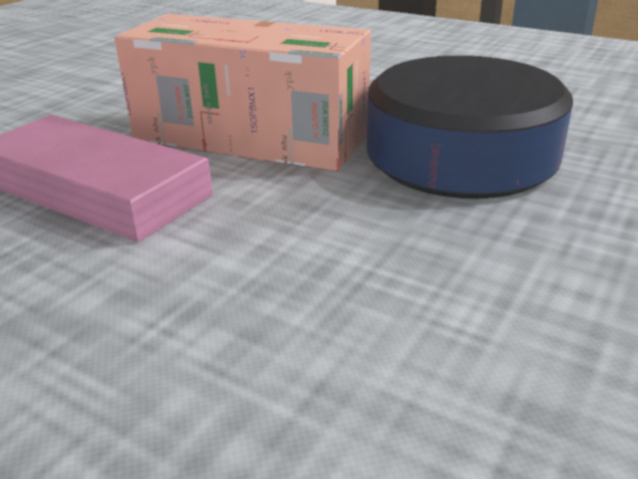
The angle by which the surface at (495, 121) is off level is 43°.
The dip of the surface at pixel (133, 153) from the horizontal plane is 0°.
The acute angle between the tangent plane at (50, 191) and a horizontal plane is 90°.
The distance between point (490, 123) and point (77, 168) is 15.8 cm.
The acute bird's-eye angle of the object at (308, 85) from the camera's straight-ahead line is 69°.
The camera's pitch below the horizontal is 32°.
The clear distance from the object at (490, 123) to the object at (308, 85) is 0.4 cm.
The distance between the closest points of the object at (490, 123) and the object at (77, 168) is 7.0 cm.
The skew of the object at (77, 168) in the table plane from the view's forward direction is 57°.
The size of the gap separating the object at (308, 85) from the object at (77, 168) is 2.4 cm.
